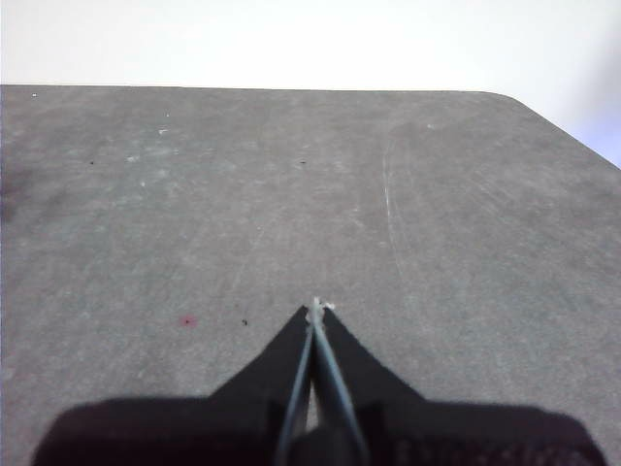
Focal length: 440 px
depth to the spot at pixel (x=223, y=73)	0.693 meters
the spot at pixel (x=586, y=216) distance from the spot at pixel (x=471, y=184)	0.112 meters
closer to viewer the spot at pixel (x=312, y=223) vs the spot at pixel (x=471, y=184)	The spot at pixel (x=312, y=223)
